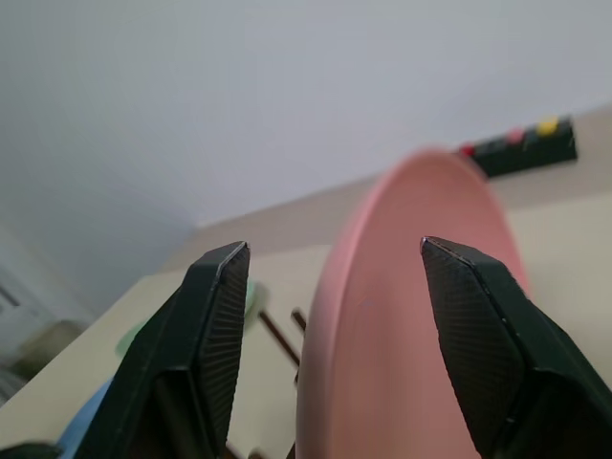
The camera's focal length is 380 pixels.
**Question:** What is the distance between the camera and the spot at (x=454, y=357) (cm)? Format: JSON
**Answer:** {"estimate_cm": 8.2}

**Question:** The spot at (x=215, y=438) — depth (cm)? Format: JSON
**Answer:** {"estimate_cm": 6.7}

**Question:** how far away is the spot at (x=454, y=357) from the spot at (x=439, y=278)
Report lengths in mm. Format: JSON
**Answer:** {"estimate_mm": 18}

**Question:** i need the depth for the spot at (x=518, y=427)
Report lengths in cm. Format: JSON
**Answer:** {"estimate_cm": 6.3}

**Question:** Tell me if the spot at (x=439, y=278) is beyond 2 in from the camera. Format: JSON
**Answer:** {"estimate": true}

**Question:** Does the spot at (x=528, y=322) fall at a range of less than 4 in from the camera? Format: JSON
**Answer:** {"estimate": true}

